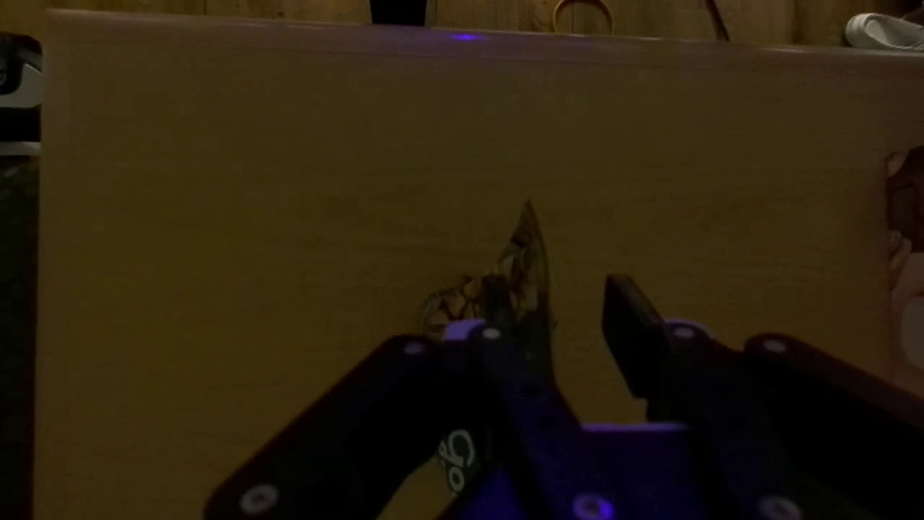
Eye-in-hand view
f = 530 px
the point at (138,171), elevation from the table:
0.0 cm
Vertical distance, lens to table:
32.9 cm
